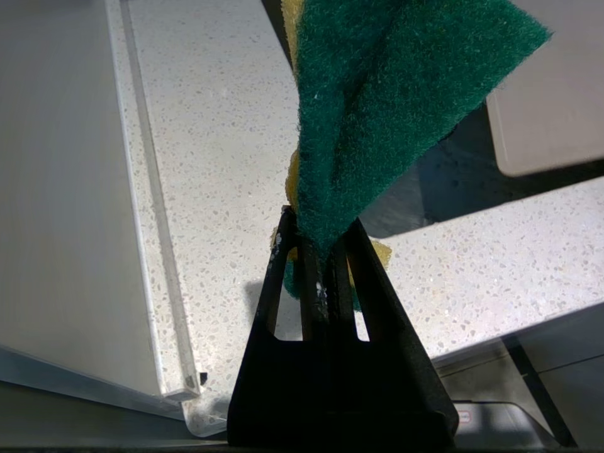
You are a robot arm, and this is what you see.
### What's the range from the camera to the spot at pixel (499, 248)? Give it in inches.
13.2 inches

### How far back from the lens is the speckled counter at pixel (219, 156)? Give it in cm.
37.9 centimetres

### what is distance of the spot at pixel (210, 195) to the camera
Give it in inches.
14.1 inches

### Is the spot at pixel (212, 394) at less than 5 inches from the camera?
no

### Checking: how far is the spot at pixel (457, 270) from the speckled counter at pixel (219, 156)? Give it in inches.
9.0 inches

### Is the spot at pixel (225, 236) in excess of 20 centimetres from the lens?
yes

